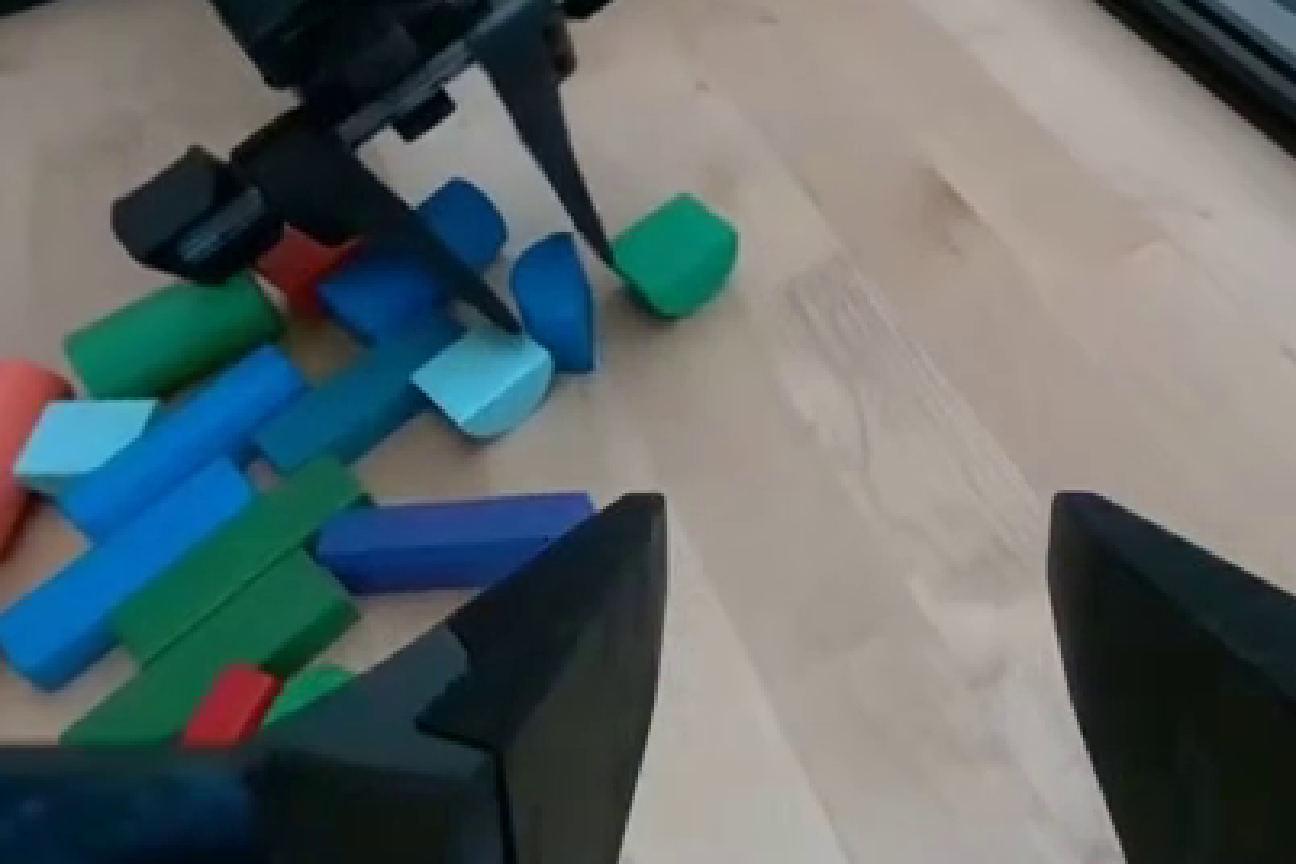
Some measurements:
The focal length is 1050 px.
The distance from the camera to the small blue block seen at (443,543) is 28.3 centimetres.
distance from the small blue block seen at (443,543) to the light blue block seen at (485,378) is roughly 6.0 centimetres
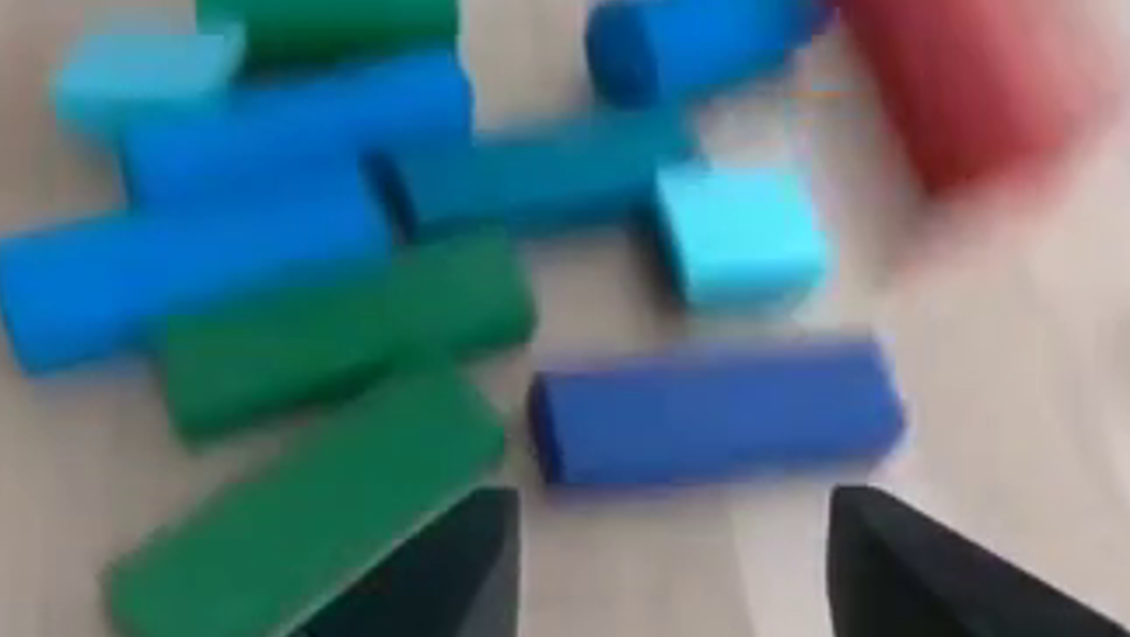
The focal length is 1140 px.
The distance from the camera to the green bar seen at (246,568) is 19.1 centimetres.
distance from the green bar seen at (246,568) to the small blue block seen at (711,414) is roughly 9.3 centimetres
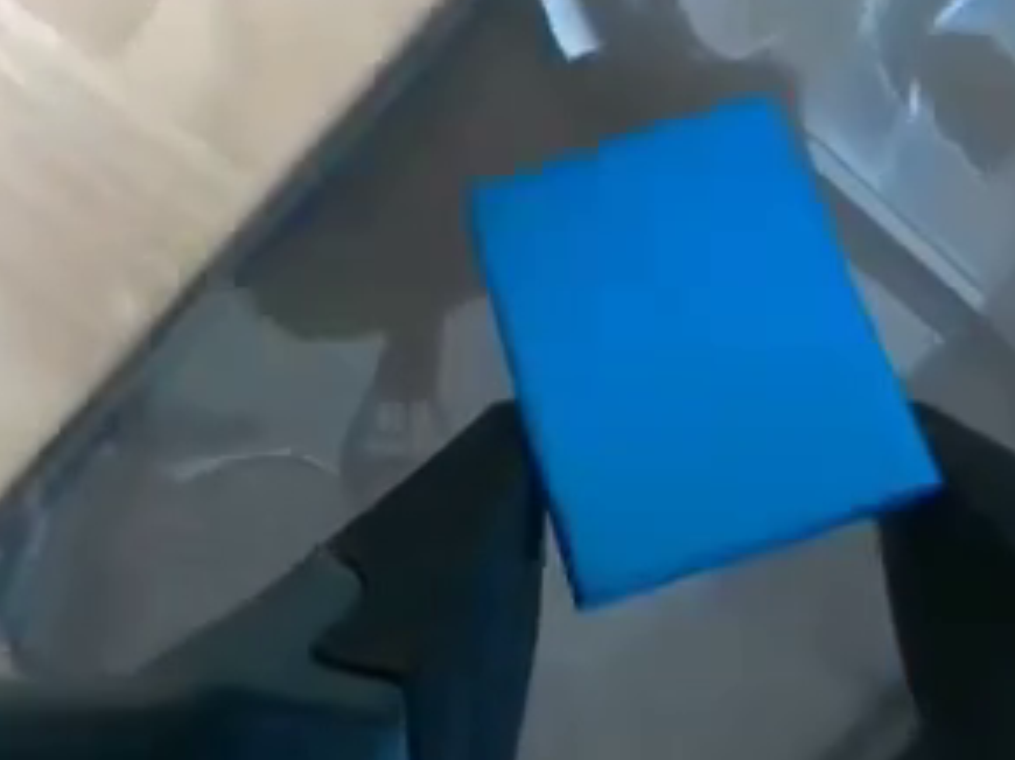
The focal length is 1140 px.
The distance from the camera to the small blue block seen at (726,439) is 8.7 centimetres.
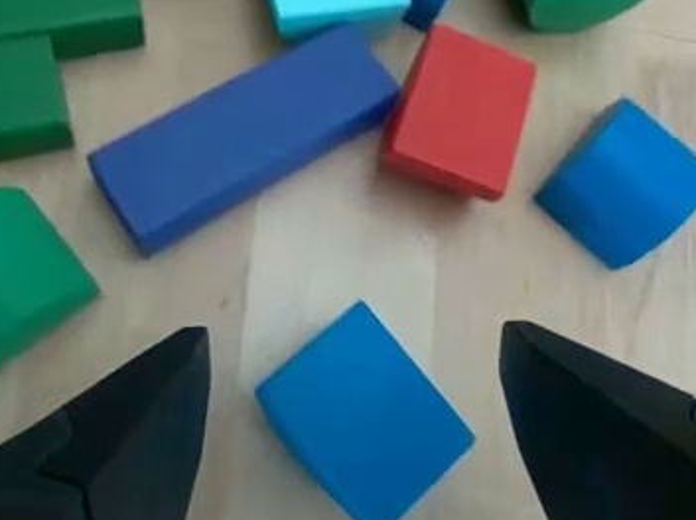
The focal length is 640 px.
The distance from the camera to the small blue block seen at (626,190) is 15.7 centimetres.
